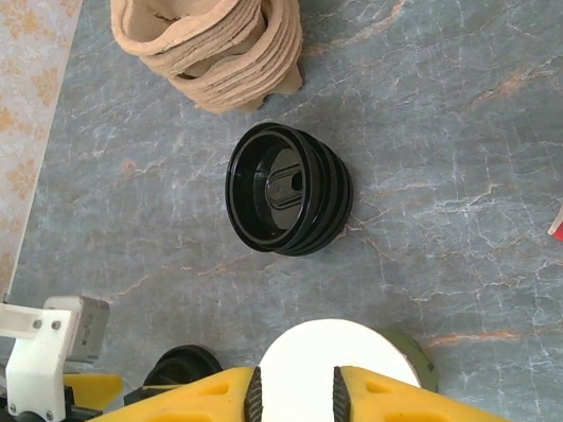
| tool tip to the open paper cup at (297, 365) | 4.6 inches |
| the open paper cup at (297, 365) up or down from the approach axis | down |
